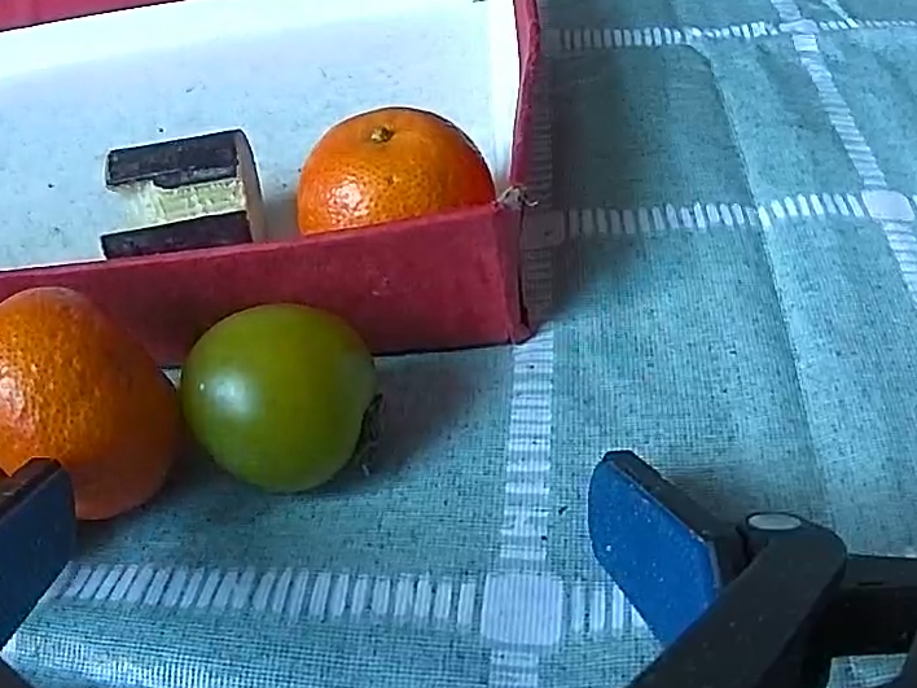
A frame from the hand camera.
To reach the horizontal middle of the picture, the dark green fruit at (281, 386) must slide right.
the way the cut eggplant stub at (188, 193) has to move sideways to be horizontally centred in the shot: right.
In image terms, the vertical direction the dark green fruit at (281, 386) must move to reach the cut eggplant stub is up.
